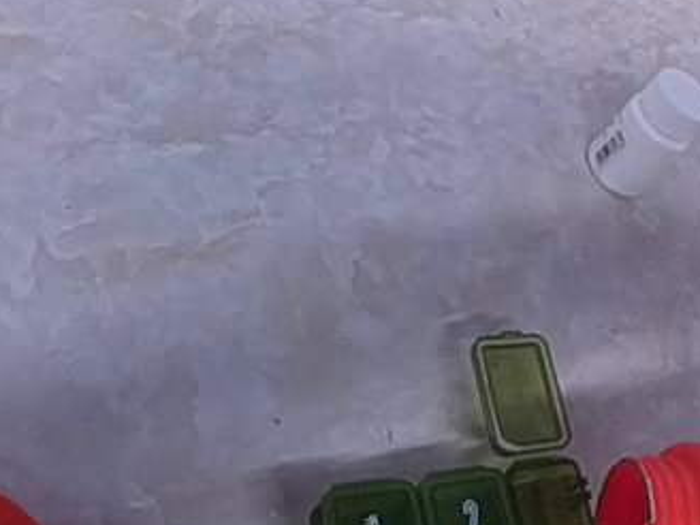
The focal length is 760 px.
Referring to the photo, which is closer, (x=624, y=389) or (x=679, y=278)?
(x=624, y=389)

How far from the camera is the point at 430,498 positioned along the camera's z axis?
20.6 centimetres

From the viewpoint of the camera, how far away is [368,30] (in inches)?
13.11

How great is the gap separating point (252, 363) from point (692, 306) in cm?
19.6

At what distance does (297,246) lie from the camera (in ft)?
0.869

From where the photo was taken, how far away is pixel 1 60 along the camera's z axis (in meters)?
0.267

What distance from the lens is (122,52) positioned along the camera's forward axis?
286 mm

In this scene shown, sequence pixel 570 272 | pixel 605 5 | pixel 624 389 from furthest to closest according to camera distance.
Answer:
pixel 605 5 > pixel 570 272 > pixel 624 389

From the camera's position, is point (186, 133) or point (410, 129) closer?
point (186, 133)

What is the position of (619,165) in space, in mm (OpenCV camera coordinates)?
(119, -43, 317)

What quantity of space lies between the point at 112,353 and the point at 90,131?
88mm

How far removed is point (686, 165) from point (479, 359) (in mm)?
194

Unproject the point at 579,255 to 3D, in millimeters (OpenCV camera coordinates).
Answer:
(95, -3, 303)

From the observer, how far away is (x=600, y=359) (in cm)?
27.9

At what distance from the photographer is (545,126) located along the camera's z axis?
33.7cm

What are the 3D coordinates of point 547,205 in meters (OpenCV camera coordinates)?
(0.083, -0.024, 0.312)

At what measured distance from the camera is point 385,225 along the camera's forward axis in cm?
28.1

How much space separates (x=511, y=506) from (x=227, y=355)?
10.0cm

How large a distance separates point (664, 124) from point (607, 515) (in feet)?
0.554

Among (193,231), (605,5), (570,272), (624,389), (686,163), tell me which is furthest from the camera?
(605,5)

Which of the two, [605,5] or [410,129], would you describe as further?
[605,5]

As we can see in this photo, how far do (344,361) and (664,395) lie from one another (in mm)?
133

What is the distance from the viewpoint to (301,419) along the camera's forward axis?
0.764 ft
